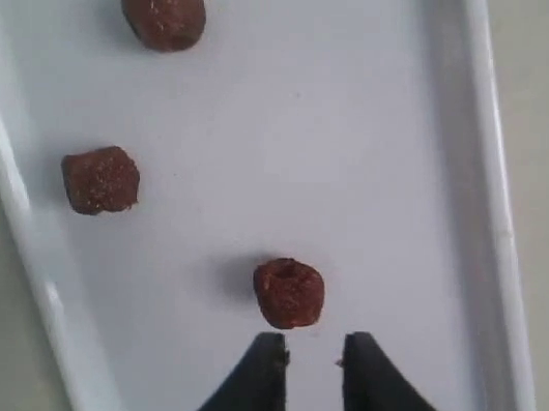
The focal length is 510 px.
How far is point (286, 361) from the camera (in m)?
0.210
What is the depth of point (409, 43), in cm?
16.9
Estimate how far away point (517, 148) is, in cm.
17.1
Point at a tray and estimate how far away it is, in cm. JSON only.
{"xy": [397, 155], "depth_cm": 17.8}
